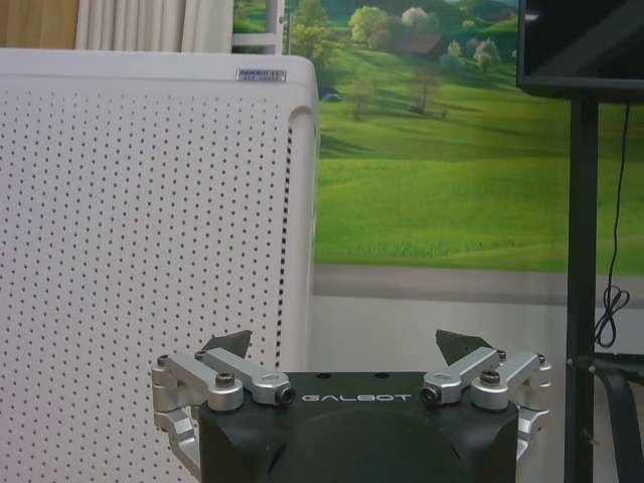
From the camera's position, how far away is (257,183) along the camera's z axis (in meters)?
0.54

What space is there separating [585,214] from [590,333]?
10.43 inches

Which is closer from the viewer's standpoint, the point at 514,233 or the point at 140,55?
the point at 140,55

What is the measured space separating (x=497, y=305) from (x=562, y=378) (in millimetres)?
251

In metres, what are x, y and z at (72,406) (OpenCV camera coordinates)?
(-0.339, 0.214, 0.539)

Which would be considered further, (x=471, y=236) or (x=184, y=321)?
(x=471, y=236)

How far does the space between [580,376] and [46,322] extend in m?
1.02

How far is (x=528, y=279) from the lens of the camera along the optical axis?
1.03 meters

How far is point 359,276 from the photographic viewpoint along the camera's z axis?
1.05 metres

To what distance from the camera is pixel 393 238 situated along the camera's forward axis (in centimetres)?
104.9

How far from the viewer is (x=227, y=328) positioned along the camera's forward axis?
533 millimetres

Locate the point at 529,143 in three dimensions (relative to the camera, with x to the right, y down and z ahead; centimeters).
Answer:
(54.9, -27.9, 104.2)

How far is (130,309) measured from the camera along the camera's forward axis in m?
0.54

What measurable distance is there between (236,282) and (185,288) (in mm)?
71

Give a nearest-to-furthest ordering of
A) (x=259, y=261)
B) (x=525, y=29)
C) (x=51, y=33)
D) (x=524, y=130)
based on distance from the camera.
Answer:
(x=259, y=261) < (x=525, y=29) < (x=51, y=33) < (x=524, y=130)

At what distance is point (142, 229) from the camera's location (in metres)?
0.55

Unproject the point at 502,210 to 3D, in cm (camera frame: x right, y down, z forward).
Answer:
(47.4, -10.0, 103.7)

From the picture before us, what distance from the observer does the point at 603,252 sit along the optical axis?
40.17 inches

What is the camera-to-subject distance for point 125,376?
538 millimetres

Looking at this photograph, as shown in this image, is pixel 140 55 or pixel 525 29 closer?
pixel 140 55

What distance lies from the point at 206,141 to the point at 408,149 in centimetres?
65.1

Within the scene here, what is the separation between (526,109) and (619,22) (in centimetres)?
27.7

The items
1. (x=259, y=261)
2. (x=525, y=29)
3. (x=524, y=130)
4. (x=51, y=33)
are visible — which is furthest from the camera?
(x=524, y=130)
